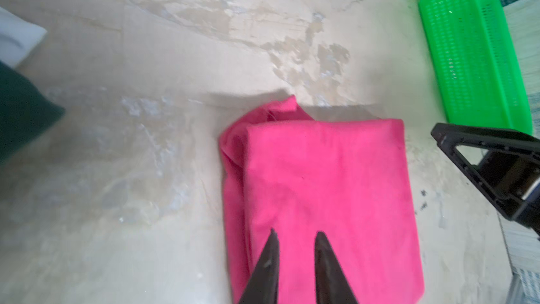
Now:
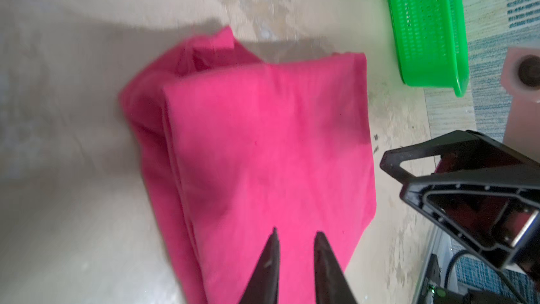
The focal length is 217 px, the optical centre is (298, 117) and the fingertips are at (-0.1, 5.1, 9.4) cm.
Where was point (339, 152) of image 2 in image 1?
[377, 204]
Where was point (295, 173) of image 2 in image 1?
[334, 213]
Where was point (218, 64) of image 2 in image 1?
[282, 119]
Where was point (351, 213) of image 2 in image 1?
[391, 272]
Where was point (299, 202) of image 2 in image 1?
[337, 240]
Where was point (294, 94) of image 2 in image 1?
[337, 145]
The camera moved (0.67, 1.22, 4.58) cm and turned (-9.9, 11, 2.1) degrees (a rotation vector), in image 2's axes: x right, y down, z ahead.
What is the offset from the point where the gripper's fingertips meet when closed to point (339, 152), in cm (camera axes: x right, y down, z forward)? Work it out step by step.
In image 1: (377, 204)
Lens distortion: small
With the camera's turn undone = (377, 204) rotated by (9.9, -11, -2.1) degrees = (332, 158)
Parallax in x = 332 − 339 = -7 px, too small to triangulate
Depth ≈ 21.0 cm
Right of the camera ≈ 4.0 cm
Down from the camera ≈ 3.1 cm
From the fingertips = (right, down, depth) − fingertips = (4.0, 3.1, 21.0) − (-0.1, 5.1, 9.4) = (4.1, -2.0, 11.6) cm
Between the fingers? no
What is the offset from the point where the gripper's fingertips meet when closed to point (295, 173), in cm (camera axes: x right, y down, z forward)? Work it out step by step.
In image 1: (334, 213)
Lens distortion: small
With the camera's turn undone = (334, 213) rotated by (9.9, -11, -2.1) degrees = (294, 169)
Parallax in y = 169 − 173 = -4 px, too small to triangulate
Depth ≈ 16.4 cm
Right of the camera ≈ -0.2 cm
Down from the camera ≈ 3.9 cm
From the fingertips = (right, down, depth) − fingertips = (-0.2, 3.9, 16.4) − (-0.1, 5.1, 9.4) = (-0.1, -1.2, 7.0) cm
Between the fingers? no
